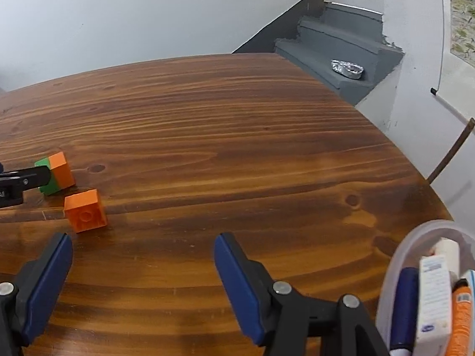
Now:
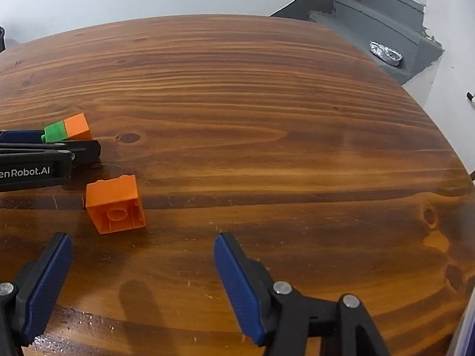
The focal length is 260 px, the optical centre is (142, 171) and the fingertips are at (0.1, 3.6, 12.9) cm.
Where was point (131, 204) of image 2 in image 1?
[94, 208]
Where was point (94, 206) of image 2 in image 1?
[69, 210]
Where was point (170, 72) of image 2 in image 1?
[131, 115]
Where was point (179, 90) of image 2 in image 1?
[137, 130]
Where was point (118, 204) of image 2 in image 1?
[85, 208]
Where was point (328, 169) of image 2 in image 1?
[251, 175]
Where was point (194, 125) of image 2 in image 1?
[146, 155]
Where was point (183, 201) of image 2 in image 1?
[133, 207]
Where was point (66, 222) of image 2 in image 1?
[53, 230]
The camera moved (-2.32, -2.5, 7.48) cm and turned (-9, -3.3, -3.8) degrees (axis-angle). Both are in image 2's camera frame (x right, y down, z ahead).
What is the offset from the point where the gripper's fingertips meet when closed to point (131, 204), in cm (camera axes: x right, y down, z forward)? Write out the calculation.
Same point in image 1: (94, 208)
Lens distortion: small
Corrected for the turn = (94, 208) rotated by (9, 3.3, 3.8) degrees = (109, 164)
Shift in y = 164 - 204 = -40 px
Pixels from centre = 164 - 171 = -7 px
Depth = (focal length × move down - pixels from centre × move ahead) / shift = (260 × (-2.5) - (-7) × 7.48) / (-40) = (-650 - (-52.36)) / (-40) = -597.64 / (-40) = 14.9 cm
Right of the camera = (x - centre x) × depth / focal length = (131 - 142) × 14.9 / 260 = -0.6 cm
Down from the camera = (y - centre y) × depth / focal length = (204 - 171) × 14.9 / 260 = 1.9 cm
Offset = (right, down, depth) - fingertips = (-0.6, 1.9, 14.9) - (0.1, 3.6, 12.9) = (-0.7, -1.7, 2.0) cm
Would the fingertips close on that exact spot? no
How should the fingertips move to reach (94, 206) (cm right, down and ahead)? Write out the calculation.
Same point in image 1: (69, 210)
Lens distortion: small
Corrected for the turn = (69, 210) rotated by (9, 3.3, 3.8) degrees = (85, 164)
Shift in y = 164 - 206 = -42 px
Pixels from centre = 164 - 171 = -7 px
Depth = (focal length × move down - pixels from centre × move ahead) / shift = (260 × (-2.5) - (-7) × 7.48) / (-42) = (-650 - (-52.36)) / (-42) = -597.64 / (-42) = 14.2 cm
Right of the camera = (x - centre x) × depth / focal length = (94 - 142) × 14.2 / 260 = -2.6 cm
Down from the camera = (y - centre y) × depth / focal length = (206 - 171) × 14.2 / 260 = 1.9 cm
Offset = (right, down, depth) - fingertips = (-2.6, 1.9, 14.2) - (0.1, 3.6, 12.9) = (-2.7, -1.7, 1.3) cm
Would the fingertips close on that exact spot? no
